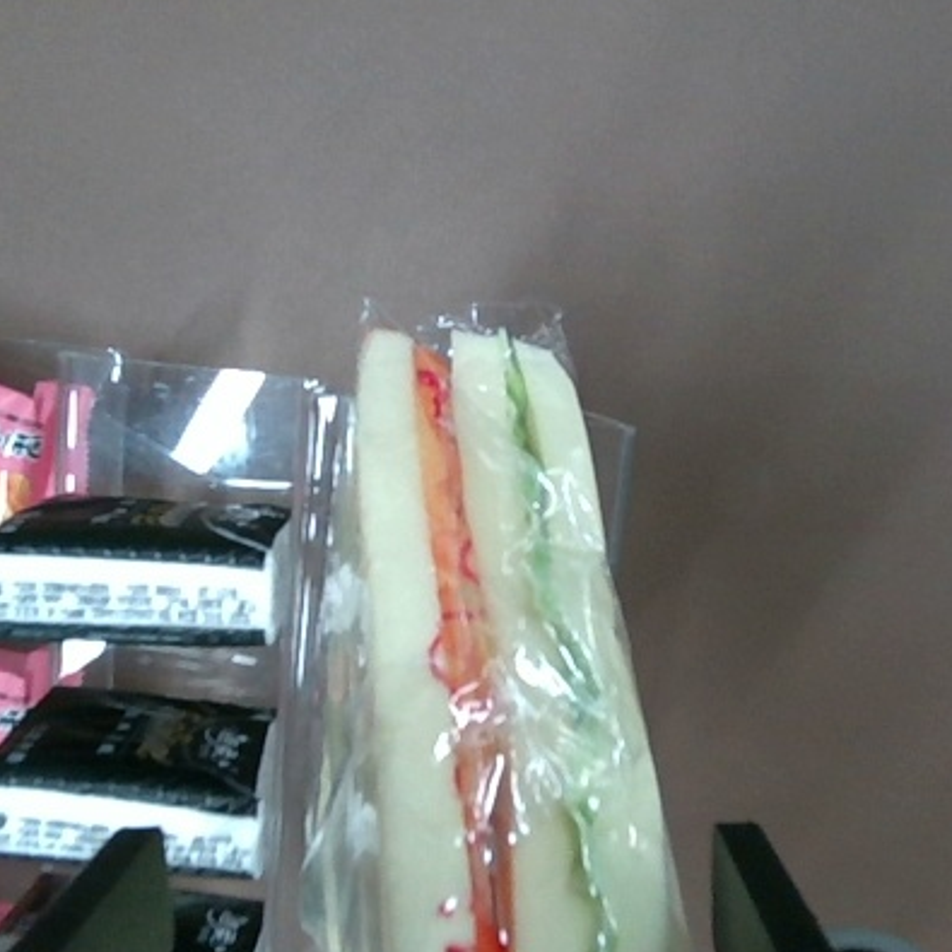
how far is the sandwich @ (471, 729) off the gripper centerline, left or right? Right 0.004 metres.
